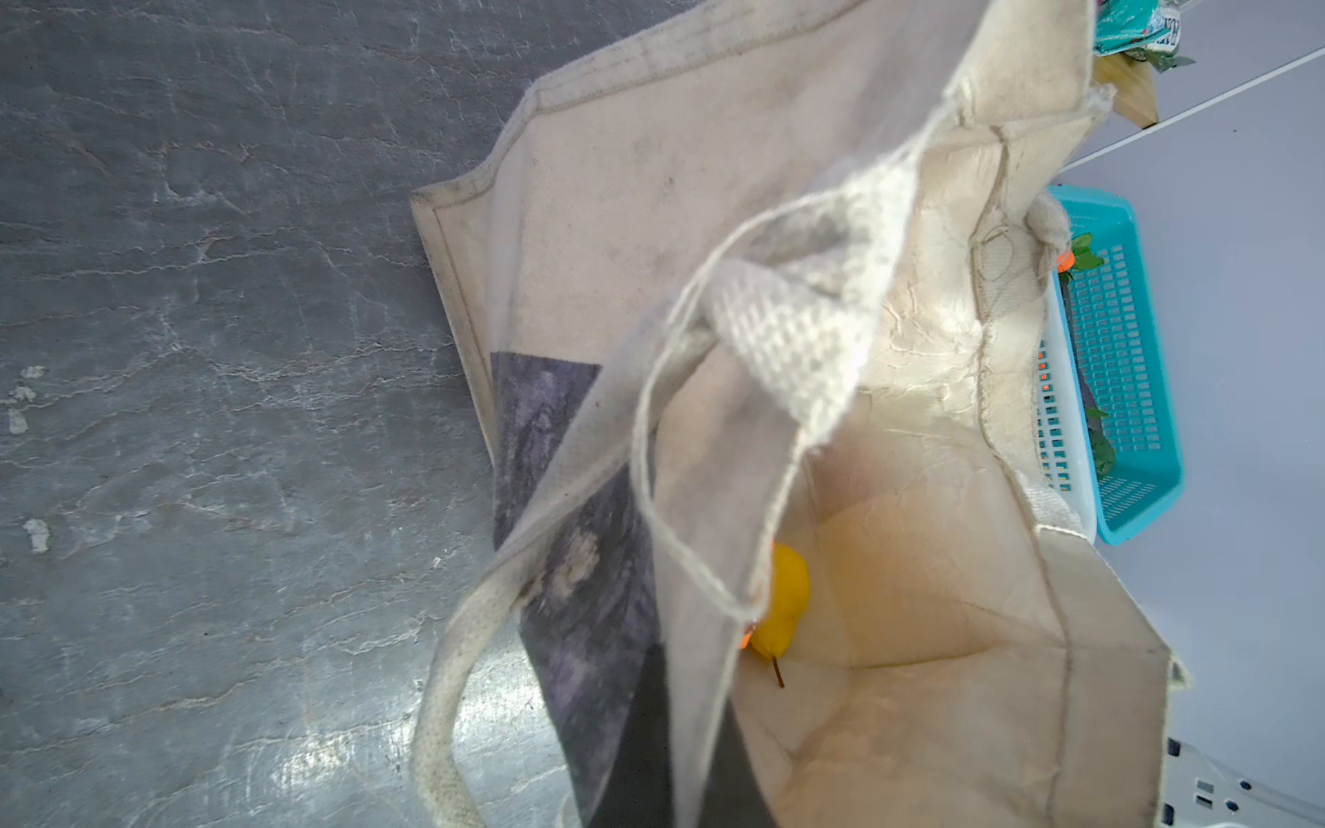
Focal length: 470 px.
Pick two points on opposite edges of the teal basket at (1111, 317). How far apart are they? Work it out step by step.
Actual size ≈ 36.3 cm
Opposite edges: (1096, 190), (1144, 527)
Size in the image = √((1144 - 1096)² + (527 - 190)²) = 340 px
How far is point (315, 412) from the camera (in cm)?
25.7
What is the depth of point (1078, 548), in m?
0.226
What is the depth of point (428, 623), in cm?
27.3
